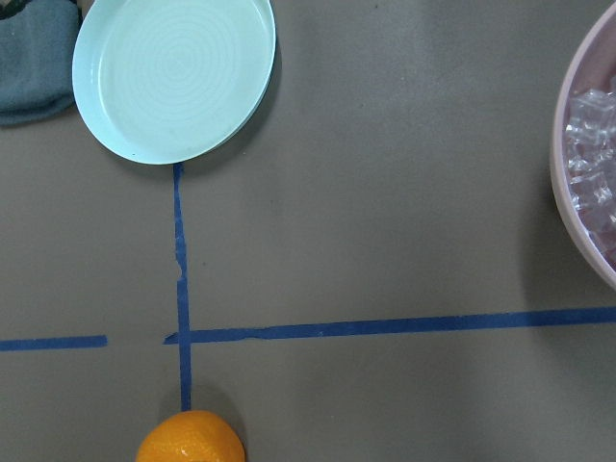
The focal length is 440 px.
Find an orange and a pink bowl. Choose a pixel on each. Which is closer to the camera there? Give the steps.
Orange: pixel (193, 435), depth ≈ 30.0 cm
Pink bowl: pixel (591, 69), depth ≈ 24.8 cm
Comparison: 24.8 < 30.0
Closer to the camera: pink bowl
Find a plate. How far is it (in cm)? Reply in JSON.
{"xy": [171, 72], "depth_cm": 38.1}
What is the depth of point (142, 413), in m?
0.361
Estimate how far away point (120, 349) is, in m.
0.371
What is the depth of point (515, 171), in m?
0.308
